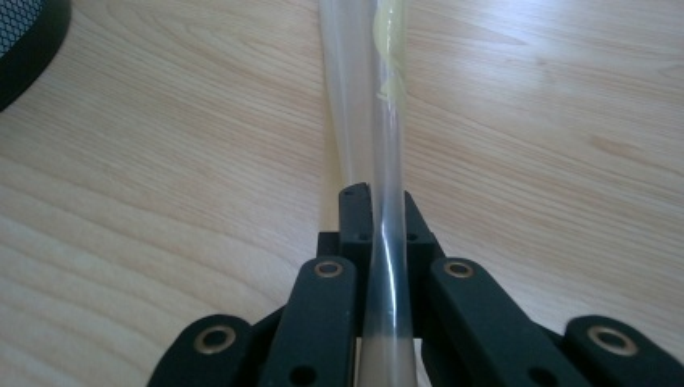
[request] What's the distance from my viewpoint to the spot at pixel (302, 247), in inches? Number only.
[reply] 5.1
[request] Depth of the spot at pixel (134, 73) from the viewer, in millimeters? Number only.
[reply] 173
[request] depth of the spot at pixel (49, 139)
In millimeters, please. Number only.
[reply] 154
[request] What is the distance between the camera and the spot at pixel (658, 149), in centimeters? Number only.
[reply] 14.8
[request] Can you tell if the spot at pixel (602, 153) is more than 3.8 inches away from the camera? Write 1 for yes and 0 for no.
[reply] 1
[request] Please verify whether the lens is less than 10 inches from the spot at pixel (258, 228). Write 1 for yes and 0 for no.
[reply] 1
